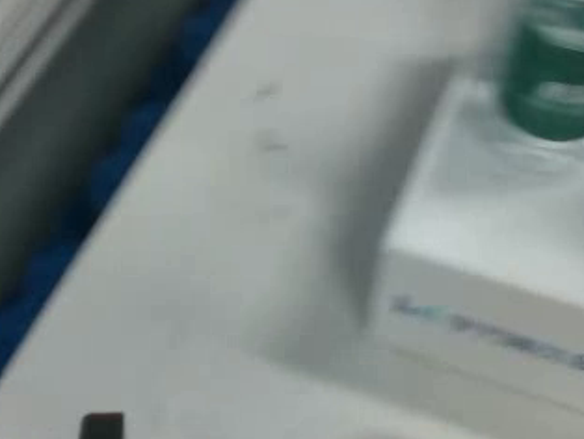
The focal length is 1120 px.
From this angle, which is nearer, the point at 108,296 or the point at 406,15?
the point at 108,296

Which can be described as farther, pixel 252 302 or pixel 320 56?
pixel 320 56

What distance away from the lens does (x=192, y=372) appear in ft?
1.660

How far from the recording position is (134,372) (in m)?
0.505

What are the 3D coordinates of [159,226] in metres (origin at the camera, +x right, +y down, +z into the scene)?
(-0.066, 0.003, 0.553)

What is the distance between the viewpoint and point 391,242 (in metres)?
0.470

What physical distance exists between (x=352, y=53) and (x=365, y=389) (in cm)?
20.6

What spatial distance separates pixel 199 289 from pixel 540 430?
0.164 m

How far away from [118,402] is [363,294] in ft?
0.413

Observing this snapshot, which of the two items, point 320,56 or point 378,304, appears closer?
point 378,304

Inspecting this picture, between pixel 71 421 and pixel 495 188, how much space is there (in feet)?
0.777

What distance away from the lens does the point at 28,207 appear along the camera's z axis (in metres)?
0.660

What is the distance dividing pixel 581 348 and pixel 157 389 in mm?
181

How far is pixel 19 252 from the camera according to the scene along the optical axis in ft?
2.167

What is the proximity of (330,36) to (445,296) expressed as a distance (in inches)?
7.97

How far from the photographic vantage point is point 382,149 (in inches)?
23.04

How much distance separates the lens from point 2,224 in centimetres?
63.0

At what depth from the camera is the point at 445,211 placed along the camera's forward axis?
56.1 centimetres

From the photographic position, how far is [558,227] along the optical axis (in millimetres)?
557

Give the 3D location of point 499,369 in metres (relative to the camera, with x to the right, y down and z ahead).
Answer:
(0.091, 0.066, 0.509)

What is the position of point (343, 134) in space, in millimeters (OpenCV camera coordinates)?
(26, -44, 590)
